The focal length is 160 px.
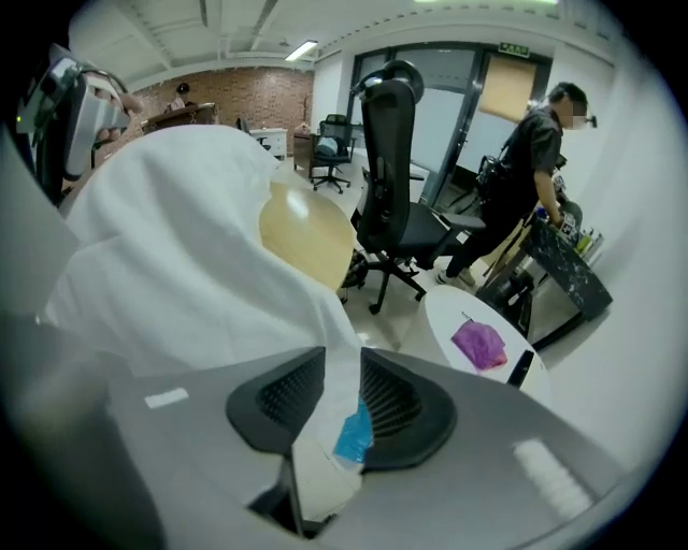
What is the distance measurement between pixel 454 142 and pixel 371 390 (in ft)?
9.125

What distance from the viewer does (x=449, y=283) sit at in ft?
4.078

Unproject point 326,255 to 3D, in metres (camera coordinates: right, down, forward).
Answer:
(-0.033, -0.025, 0.282)

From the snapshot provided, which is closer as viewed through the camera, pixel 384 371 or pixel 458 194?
pixel 384 371

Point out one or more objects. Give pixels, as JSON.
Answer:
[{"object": "person", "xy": [532, 182]}, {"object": "blue label", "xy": [352, 432]}]

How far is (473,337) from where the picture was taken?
0.422 meters

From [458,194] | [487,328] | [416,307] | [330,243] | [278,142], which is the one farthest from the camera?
[278,142]

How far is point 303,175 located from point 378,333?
296.0 cm

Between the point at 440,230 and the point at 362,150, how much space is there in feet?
7.961

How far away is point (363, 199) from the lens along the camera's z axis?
714 mm

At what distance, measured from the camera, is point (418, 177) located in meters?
0.890

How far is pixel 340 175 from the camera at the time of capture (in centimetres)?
259.4

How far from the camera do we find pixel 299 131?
3.435m

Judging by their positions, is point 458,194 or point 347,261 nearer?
point 347,261

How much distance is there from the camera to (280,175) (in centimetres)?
265.3

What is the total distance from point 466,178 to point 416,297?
1.936 m

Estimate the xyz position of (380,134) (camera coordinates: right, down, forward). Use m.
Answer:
(0.135, -0.522, 0.516)

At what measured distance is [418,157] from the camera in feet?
6.999
